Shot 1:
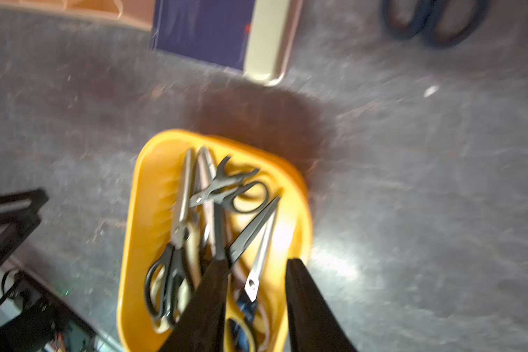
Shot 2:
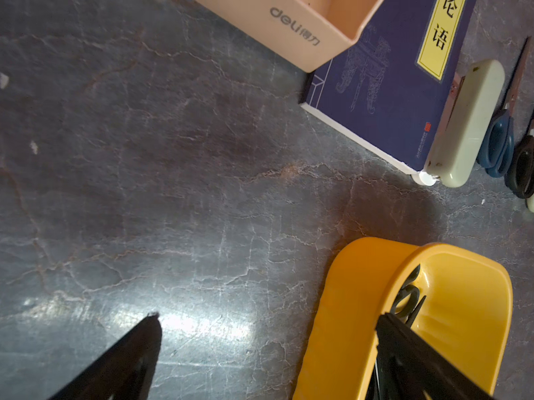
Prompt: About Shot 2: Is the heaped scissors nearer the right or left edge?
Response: right

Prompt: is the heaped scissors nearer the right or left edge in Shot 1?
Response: left

